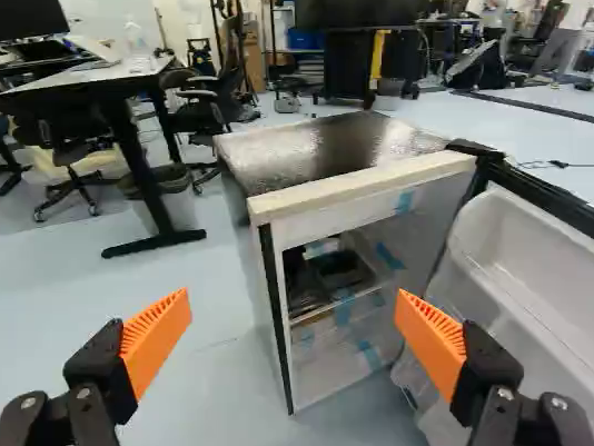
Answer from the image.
By my estimate, the spot at (404,165) is 0.5 metres from the camera.
The distance from the camera to the spot at (405,363) is 0.8 metres.
The vector from the spot at (404,165) to the spot at (405,363) has a length of 0.6 metres.
The spot at (50,165) sits 2.3 metres from the camera.
Of the pair the spot at (588,158) and the spot at (32,245), the one farther out is the spot at (588,158).
Seen from the camera, the spot at (7,296) lies at a depth of 1.3 metres.
The z-distance from the camera to the spot at (236,38) is 1.7 metres.
Between the spot at (50,165) and the spot at (588,158), the distance is 4.8 metres.
